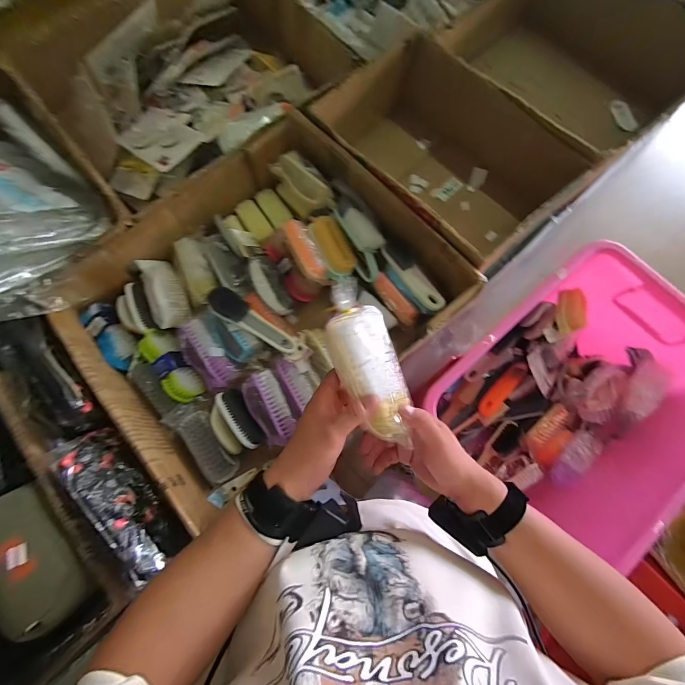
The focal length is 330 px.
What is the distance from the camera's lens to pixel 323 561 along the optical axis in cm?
30.5

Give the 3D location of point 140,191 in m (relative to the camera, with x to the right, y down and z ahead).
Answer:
(-0.410, -0.305, 0.663)

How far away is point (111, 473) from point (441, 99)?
933 mm

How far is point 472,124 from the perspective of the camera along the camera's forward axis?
70.5 cm

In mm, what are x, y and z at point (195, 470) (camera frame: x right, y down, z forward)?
(-249, 217, 554)

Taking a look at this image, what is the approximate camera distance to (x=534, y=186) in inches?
28.12

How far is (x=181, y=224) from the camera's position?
2.109 ft

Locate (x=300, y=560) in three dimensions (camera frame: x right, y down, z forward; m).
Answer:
(-0.039, 0.202, 0.303)

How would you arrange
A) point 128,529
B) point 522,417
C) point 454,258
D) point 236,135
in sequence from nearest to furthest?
point 128,529 < point 454,258 < point 236,135 < point 522,417

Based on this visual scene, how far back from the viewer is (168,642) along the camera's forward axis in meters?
0.268

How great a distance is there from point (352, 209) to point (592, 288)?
0.581m

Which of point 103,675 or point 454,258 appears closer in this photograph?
point 103,675

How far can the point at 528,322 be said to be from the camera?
749 mm

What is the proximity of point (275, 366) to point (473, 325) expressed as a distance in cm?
83.6

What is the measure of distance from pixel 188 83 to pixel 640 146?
105.7cm

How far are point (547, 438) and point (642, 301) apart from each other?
345 mm

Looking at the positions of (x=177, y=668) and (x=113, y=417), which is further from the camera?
(x=113, y=417)

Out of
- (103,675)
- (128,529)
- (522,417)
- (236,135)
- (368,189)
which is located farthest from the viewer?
(522,417)

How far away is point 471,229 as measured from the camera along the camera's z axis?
2.353ft

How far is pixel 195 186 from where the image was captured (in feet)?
1.985

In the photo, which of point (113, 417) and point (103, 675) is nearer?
point (103, 675)

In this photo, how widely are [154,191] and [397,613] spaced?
0.783 m

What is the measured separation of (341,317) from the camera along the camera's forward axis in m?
0.328
